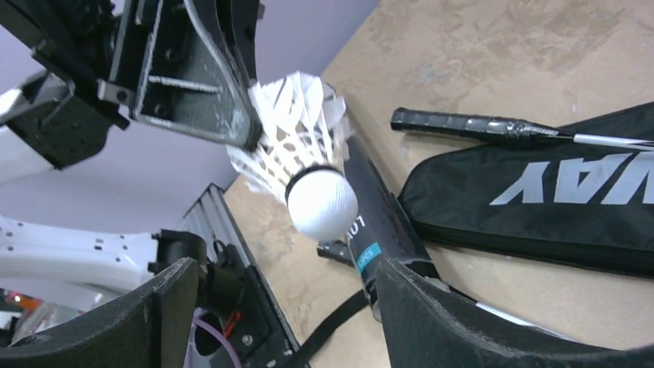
<question>If a printed copy of the photo were rotated by 180 degrees twice, where would the bag at <562, 203> be, left or right? Return JSON.</question>
<answer>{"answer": "right"}</answer>
<question>If a crop mistakenly cut the bag at <562, 203> out of the photo, which half was kept, left or right? Return JSON.</question>
<answer>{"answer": "left"}</answer>
